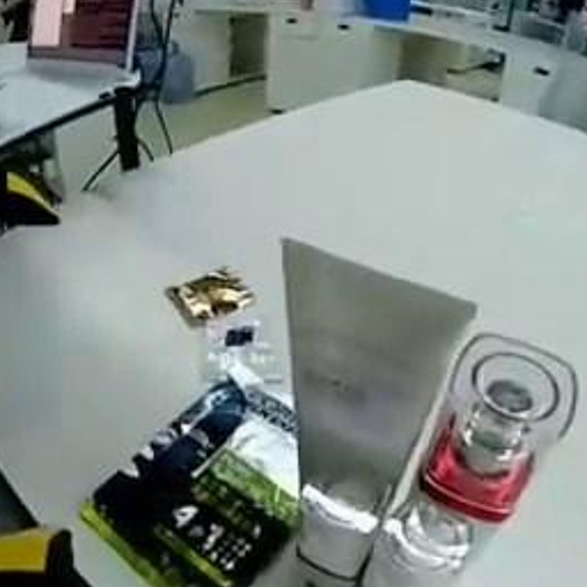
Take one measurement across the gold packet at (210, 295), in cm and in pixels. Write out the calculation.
Physical size ≈ 6.4 cm
Endpoints: (177, 309), (244, 283)
Size in pixels = sqrt((244 - 177)^2 + (309 - 283)^2) = 72 px
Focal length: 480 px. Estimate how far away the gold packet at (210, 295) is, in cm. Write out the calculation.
Depth = focal length * physical size / size in pixels = 480 * 6.4 / 72 = 42.7 cm
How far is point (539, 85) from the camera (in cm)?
196.5
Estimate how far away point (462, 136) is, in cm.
80.2
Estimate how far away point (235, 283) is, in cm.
42.7
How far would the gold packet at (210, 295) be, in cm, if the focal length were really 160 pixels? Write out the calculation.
Depth = focal length * physical size / size in pixels = 160 * 6.4 / 72 = 14.2 cm
